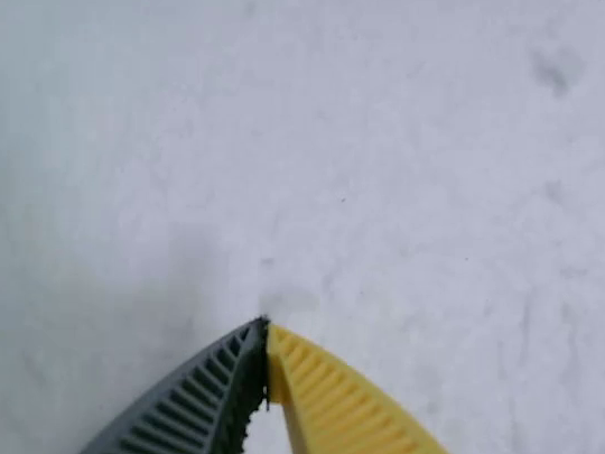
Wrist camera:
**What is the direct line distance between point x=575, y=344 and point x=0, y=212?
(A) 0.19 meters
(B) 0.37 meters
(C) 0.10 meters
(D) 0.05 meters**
(A)

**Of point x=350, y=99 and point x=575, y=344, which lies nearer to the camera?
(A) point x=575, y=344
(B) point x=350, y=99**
(A)

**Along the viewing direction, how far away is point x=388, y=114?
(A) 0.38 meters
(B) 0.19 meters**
(B)

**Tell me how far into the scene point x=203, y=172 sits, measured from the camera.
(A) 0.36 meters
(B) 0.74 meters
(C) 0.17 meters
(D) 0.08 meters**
(C)

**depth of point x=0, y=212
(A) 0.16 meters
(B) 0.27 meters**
(A)

